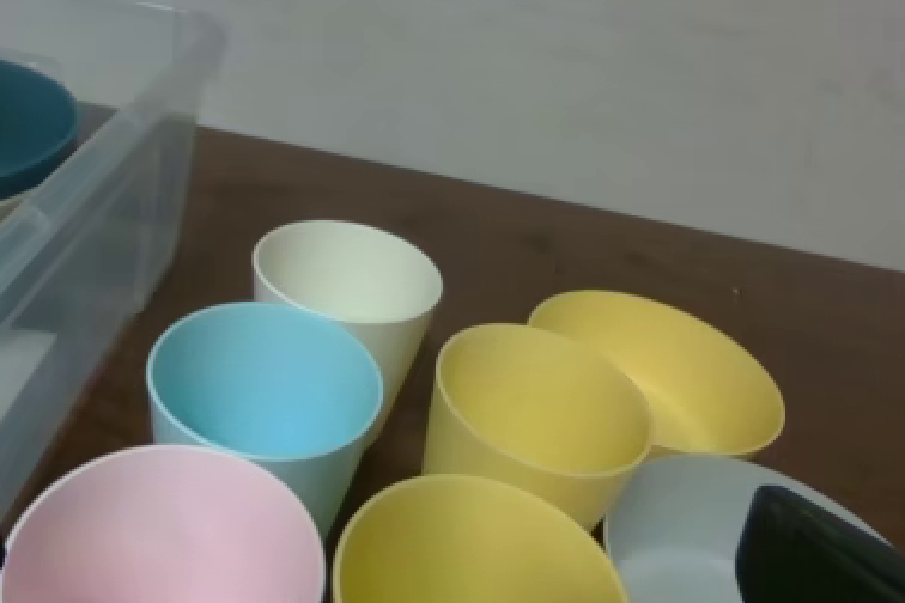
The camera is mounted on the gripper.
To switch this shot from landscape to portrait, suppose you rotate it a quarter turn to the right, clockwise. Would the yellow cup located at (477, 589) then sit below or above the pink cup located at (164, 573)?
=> below
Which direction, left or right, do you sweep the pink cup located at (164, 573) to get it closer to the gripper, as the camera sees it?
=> right
